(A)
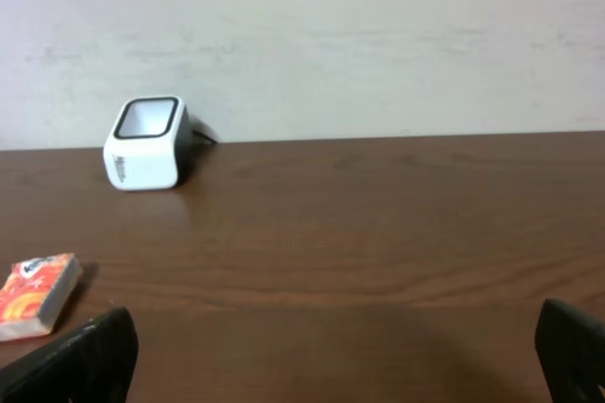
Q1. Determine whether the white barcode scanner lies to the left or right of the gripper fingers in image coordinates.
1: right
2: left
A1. 2

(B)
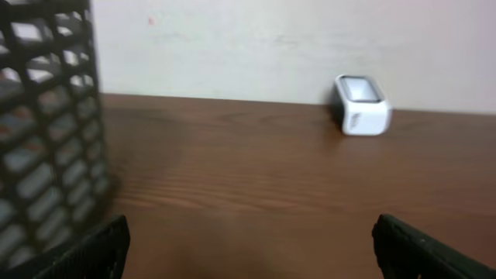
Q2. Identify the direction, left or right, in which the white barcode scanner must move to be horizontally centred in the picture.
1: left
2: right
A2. 1

